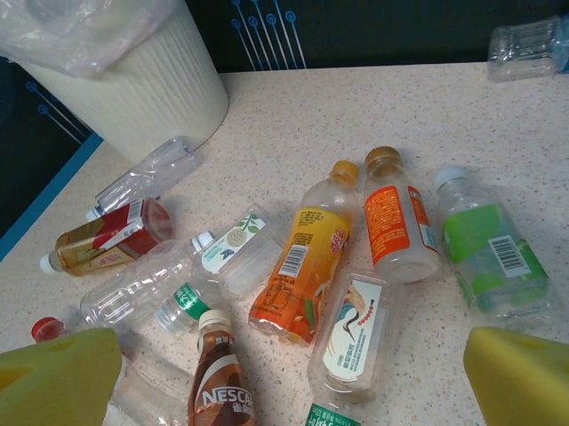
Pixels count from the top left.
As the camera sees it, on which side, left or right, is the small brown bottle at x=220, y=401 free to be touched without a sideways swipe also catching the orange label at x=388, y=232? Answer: left
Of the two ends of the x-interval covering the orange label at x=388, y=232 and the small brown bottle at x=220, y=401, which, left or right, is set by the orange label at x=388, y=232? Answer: right
